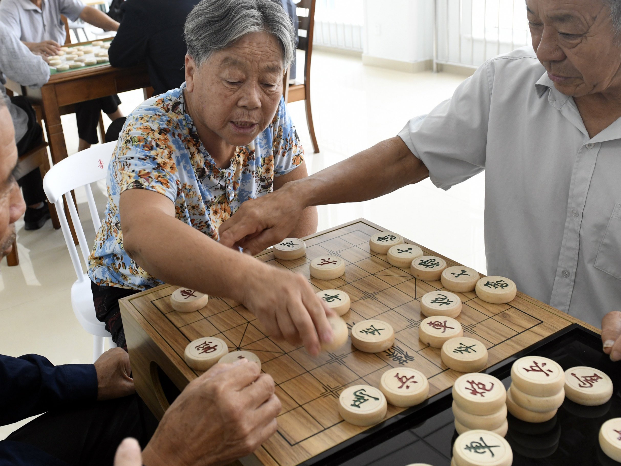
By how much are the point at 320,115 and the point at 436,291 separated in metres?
4.39

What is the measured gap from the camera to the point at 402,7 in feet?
20.6

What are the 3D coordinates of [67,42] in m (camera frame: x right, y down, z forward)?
(-2.02, -1.58, 5.26)

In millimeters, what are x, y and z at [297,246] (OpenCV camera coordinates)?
(-31, 31, 1479)

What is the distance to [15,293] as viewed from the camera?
125 inches

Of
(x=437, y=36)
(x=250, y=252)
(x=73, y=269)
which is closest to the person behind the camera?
(x=250, y=252)

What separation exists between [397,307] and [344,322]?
119 millimetres

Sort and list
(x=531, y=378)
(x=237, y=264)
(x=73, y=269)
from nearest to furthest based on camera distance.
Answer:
(x=531, y=378)
(x=237, y=264)
(x=73, y=269)

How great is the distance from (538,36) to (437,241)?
6.59ft

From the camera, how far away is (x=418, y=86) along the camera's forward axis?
606 centimetres

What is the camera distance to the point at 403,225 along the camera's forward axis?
352cm

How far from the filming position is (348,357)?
114cm

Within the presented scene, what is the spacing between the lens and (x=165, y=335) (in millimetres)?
1217

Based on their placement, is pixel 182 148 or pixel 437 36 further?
pixel 437 36

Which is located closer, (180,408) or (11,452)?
(180,408)

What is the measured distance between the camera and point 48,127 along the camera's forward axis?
3665 millimetres

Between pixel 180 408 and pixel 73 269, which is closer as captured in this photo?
pixel 180 408

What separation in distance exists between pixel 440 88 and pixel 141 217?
4954 millimetres

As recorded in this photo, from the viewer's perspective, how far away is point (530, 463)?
922 mm

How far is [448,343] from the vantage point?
111 centimetres

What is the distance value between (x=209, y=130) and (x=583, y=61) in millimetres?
851

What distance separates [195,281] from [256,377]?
30 centimetres

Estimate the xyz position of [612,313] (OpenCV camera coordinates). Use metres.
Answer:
(0.50, 0.13, 1.15)
